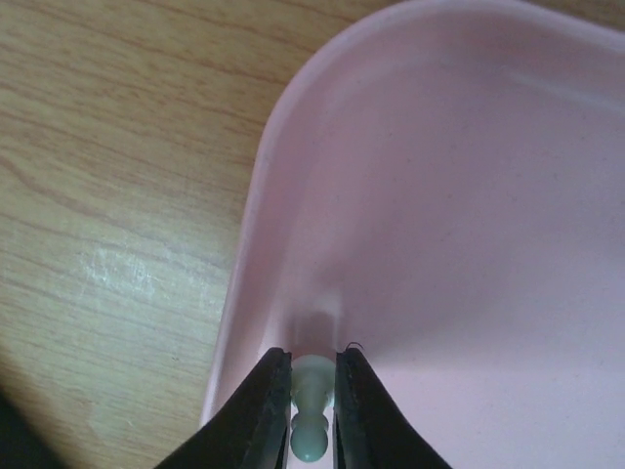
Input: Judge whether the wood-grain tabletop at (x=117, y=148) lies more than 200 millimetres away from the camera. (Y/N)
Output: N.
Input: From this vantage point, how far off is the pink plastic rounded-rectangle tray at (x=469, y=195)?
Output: Approximately 82 millimetres.
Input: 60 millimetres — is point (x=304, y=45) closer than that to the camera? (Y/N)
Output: N.
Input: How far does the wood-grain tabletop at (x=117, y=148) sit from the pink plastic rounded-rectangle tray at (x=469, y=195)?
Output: Approximately 78 millimetres.
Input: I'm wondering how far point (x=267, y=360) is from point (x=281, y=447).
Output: Approximately 18 millimetres.
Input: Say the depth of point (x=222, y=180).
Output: Approximately 86 millimetres.
